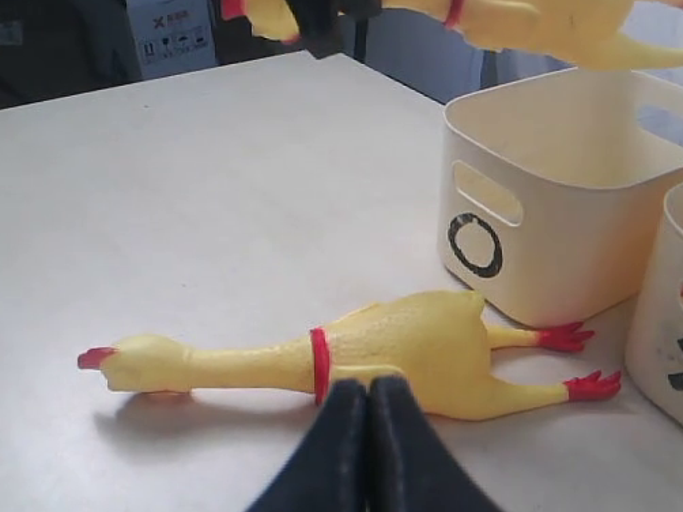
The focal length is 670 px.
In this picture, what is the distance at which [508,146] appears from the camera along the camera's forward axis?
0.635 metres

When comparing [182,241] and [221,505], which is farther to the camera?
[182,241]

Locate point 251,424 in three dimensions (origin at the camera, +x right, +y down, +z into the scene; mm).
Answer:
(-62, 115, 466)

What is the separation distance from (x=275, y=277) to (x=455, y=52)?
96.0 cm

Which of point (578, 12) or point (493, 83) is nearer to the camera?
point (578, 12)

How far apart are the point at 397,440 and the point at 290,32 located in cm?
36.8

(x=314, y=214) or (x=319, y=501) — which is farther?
(x=314, y=214)

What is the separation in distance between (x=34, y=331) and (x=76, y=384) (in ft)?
0.247

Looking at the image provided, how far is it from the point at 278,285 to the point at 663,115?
400 mm

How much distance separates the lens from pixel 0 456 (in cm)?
44.4

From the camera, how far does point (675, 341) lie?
43.9 cm

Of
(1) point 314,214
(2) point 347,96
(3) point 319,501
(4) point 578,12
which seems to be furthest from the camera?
(2) point 347,96

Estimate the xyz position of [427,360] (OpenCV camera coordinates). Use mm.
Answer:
(57, 69, 442)

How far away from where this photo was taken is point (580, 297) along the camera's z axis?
0.523m

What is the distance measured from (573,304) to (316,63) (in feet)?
2.175

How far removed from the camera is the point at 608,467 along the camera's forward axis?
0.438m

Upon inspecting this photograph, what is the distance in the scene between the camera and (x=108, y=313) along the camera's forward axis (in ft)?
1.831

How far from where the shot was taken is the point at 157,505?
1.362 ft

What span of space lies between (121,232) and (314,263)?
193mm

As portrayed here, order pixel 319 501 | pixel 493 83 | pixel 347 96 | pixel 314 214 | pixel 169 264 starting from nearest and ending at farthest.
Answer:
pixel 319 501 → pixel 169 264 → pixel 314 214 → pixel 347 96 → pixel 493 83

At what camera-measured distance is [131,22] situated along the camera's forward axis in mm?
1654

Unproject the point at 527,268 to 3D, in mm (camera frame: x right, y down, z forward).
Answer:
(143, 10, 510)

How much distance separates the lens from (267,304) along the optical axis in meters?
0.570
